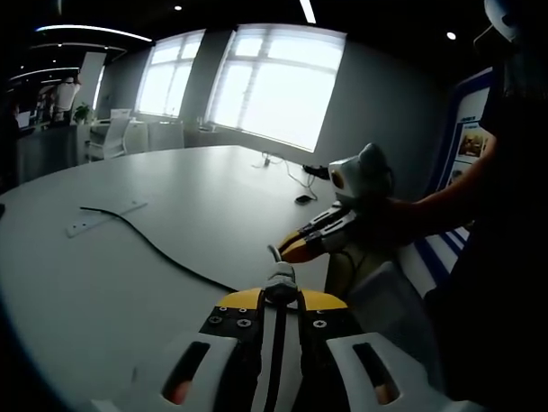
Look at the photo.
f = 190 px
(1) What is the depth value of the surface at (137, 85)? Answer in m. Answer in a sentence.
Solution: The surface at (137, 85) lies at roughly 3.15 metres from the camera.
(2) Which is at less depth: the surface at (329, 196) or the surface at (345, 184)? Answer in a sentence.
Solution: Comparing the surface at (329, 196) and the surface at (345, 184), the smaller distance from the camera belongs to the surface at (345, 184).
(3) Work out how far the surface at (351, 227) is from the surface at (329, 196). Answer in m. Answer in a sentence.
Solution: The surface at (351, 227) and the surface at (329, 196) sit about 0.98 metres from each other.
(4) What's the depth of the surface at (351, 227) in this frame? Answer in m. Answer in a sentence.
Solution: From the viewpoint of this photo, the surface at (351, 227) is 0.23 metres away.
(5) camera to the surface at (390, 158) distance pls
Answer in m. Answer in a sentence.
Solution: Seen from the camera, the surface at (390, 158) lies at a depth of 1.93 metres.
